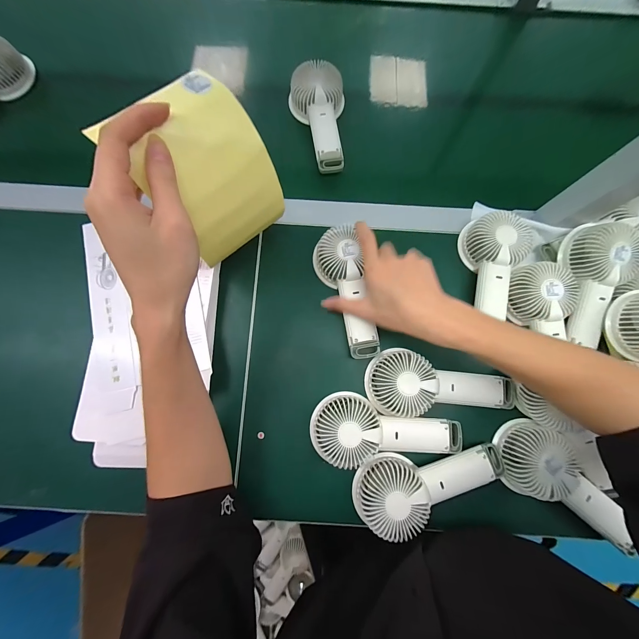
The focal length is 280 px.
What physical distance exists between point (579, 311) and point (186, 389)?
480mm

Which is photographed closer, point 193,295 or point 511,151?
point 193,295

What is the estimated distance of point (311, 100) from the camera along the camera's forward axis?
1.390ft

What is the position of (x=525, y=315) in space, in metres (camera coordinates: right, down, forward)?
(0.278, -0.005, 0.378)

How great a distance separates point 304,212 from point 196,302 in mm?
199

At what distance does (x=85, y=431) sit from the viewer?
35.0 centimetres

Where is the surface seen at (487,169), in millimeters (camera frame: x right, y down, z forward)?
(447, -401, 745)

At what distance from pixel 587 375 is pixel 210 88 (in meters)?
0.402

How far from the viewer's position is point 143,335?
0.741 ft

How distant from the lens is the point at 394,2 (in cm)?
56.9

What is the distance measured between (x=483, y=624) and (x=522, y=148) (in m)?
0.864

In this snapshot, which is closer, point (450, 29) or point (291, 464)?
point (291, 464)

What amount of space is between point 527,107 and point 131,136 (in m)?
0.815

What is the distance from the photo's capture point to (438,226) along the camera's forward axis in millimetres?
423

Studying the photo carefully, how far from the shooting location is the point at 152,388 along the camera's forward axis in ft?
0.795

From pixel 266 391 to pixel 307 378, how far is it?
61 millimetres

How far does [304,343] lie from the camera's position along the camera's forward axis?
1.367ft

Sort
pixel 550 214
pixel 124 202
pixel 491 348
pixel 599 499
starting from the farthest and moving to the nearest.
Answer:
pixel 550 214 > pixel 599 499 > pixel 491 348 > pixel 124 202

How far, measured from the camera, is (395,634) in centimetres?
21.0

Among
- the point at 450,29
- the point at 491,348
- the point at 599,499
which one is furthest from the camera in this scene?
the point at 450,29

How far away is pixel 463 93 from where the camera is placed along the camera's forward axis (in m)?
0.677

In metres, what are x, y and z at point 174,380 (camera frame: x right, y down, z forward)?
(-0.122, 0.052, 0.236)
